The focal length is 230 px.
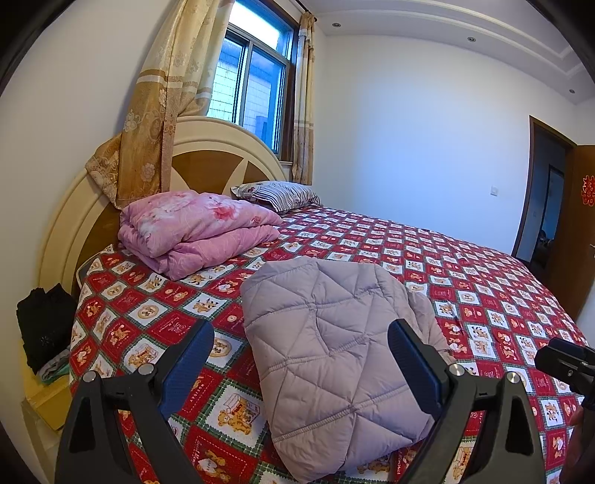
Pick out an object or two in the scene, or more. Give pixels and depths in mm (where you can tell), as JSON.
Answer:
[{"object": "lilac quilted puffer jacket", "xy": [334, 343], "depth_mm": 265}, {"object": "headboard", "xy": [215, 153], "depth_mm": 1099}, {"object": "striped pillow", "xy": [279, 194], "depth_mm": 1257}, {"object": "doorway", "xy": [546, 197]}, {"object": "bed", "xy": [464, 268], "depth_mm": 806}, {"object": "folded pink quilt", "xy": [197, 227], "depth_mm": 594}]

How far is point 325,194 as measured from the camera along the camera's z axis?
2404 mm

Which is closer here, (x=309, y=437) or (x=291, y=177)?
(x=309, y=437)

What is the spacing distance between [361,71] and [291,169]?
1400 millimetres

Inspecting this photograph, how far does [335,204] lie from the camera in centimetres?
239.7

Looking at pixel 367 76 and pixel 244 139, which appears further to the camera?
pixel 367 76

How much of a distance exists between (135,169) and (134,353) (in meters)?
0.75

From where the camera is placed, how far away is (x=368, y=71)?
1750 millimetres

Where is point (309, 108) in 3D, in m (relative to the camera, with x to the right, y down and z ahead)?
(0.088, -1.313, 1.732)

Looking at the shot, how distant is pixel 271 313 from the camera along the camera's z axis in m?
0.31

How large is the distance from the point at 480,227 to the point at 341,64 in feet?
7.49

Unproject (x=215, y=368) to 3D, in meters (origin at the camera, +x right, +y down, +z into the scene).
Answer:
(-0.129, 0.172, 0.307)

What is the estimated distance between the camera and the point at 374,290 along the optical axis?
33.3cm

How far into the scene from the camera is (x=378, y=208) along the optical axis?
2.23m

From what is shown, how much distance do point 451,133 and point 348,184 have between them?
126.6 cm

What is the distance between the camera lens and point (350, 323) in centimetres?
28.5

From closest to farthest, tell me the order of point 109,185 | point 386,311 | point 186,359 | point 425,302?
1. point 186,359
2. point 386,311
3. point 425,302
4. point 109,185

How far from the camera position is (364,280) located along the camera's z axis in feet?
1.15
